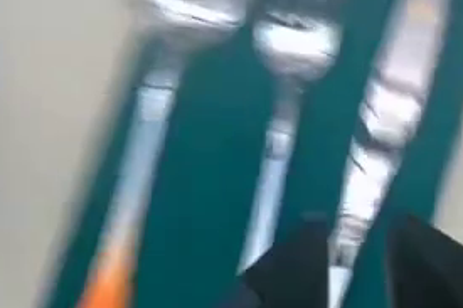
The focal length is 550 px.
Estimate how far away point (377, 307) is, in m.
0.172
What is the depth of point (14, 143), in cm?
19.0
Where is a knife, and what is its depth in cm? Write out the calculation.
Position in the image: (406, 61)
Edge pixels: (359, 126), (407, 141)
Size in pixels = √((407 − 359)² + (141 − 126)²) = 50 px
Real size ≈ 1.6 cm
Depth = focal length × real size / size in pixels = 550 × 1.6 / 50 = 17.6 cm
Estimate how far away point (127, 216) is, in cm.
17.3
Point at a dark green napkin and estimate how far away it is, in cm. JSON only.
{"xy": [207, 169], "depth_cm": 17.3}
